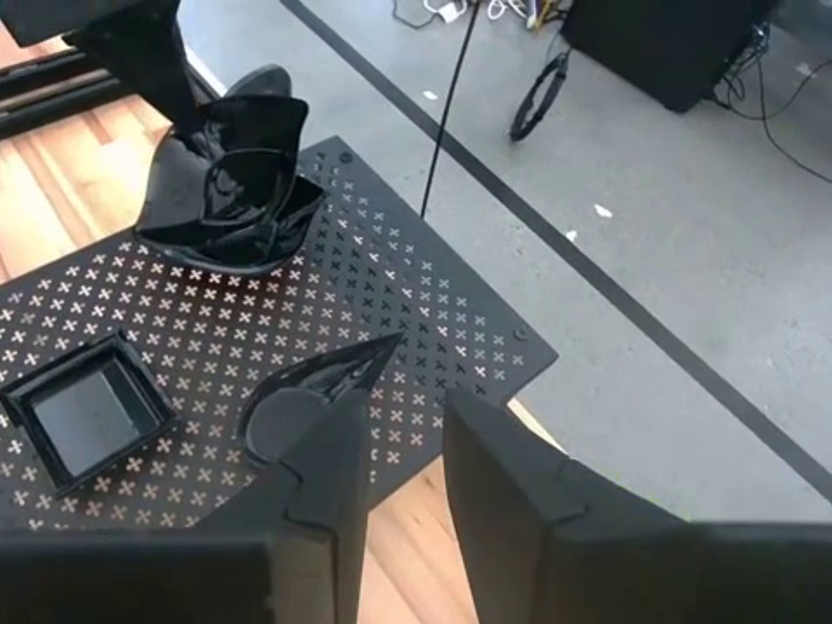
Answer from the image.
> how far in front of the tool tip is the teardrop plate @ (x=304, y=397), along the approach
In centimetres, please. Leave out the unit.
15.7
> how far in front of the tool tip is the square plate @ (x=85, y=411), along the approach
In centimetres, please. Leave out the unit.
14.0
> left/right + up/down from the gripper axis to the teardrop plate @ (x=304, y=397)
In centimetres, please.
left: 3.8, then down: 8.4
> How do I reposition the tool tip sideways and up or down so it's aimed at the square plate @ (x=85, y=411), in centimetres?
left: 14.2, then down: 8.2
